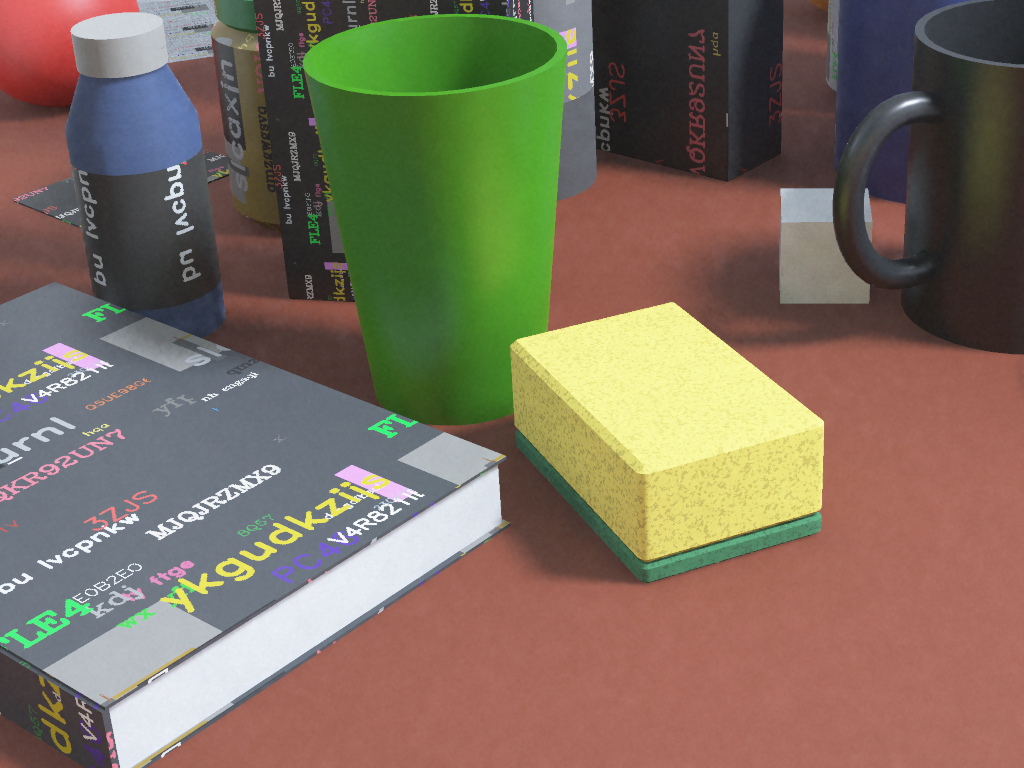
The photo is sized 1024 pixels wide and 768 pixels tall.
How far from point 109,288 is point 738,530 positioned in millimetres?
249

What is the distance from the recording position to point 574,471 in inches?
20.43

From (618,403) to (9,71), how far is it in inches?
17.56

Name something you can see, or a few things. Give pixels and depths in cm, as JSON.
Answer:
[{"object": "bottle", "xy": [142, 177], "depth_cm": 60.7}, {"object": "block", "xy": [816, 251], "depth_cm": 63.1}]

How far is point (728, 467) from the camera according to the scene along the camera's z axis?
19.14 inches

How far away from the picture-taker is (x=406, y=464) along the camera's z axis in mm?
510

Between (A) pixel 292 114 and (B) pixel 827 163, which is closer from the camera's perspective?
(A) pixel 292 114

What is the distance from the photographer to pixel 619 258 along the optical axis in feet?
2.241

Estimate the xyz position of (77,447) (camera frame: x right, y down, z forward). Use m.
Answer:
(-0.125, 0.018, 0.529)

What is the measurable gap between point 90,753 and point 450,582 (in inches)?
4.37

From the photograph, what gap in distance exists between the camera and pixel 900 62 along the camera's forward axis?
69.1cm

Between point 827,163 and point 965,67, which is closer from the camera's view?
point 965,67

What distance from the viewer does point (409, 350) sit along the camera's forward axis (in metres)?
0.564

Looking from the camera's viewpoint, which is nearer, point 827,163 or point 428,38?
point 428,38

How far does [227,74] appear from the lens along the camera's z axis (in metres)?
0.697

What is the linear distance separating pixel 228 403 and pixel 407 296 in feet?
0.204

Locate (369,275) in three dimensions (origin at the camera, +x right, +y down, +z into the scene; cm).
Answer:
(-4.3, -3.3, 55.7)

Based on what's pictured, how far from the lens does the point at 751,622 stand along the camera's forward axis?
47.5 centimetres
